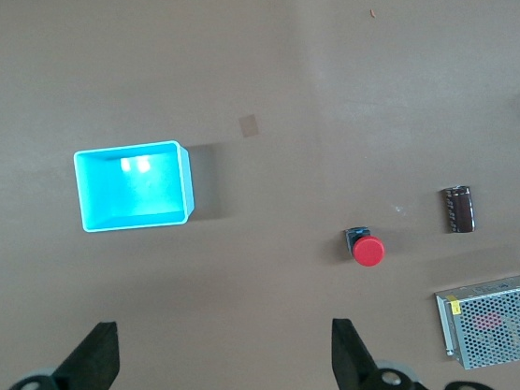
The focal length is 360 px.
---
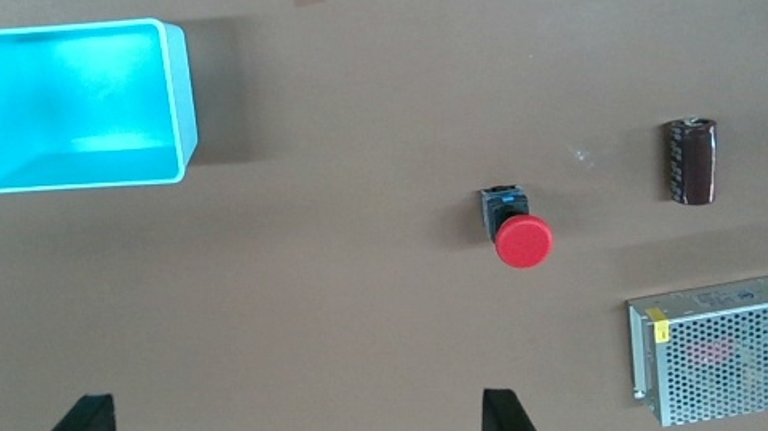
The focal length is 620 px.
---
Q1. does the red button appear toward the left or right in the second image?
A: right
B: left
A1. A

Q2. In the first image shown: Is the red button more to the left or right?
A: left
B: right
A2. B

